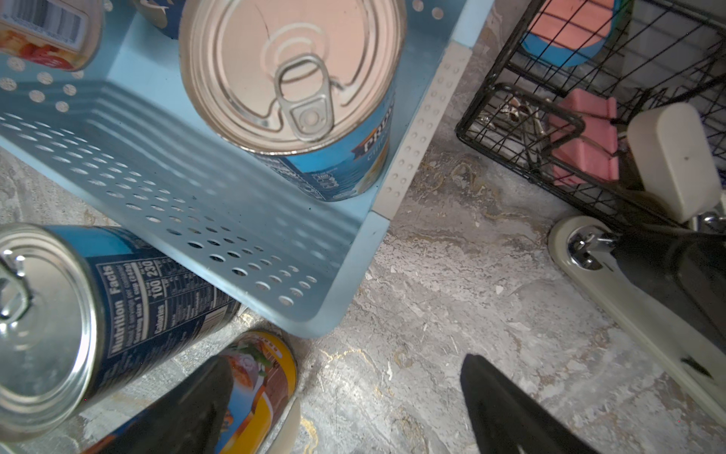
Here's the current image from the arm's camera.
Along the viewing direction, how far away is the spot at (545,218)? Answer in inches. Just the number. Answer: 7.2
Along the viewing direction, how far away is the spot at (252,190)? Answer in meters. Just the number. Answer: 0.213
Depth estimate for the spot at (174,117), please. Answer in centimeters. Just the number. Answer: 22.6
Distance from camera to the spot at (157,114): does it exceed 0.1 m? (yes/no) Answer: yes
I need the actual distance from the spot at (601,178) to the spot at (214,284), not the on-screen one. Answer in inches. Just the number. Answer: 9.1
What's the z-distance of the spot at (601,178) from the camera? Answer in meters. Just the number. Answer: 0.157
